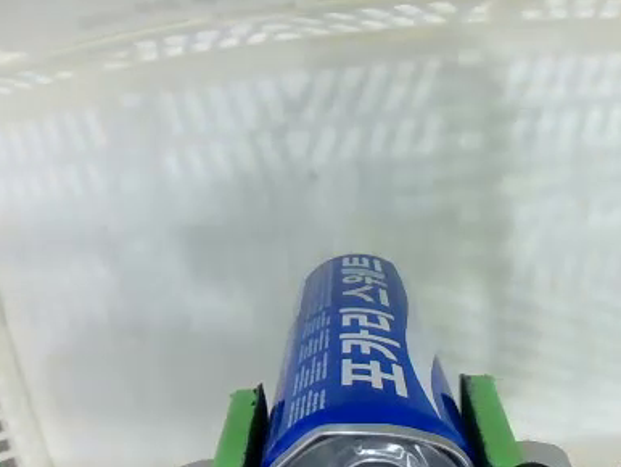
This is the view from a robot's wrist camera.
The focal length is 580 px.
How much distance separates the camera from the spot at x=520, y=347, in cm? Approximately 26.0 centimeters.
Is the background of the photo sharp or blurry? The background is blurry.
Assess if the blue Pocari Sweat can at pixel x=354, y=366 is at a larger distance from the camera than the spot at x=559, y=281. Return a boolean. False
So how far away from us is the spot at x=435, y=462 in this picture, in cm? About 10.6 centimeters from the camera.
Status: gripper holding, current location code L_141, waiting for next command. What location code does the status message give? L_141
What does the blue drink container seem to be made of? Metal
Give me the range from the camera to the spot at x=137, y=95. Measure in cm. I'd say 25.2 centimeters.
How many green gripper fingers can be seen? Two
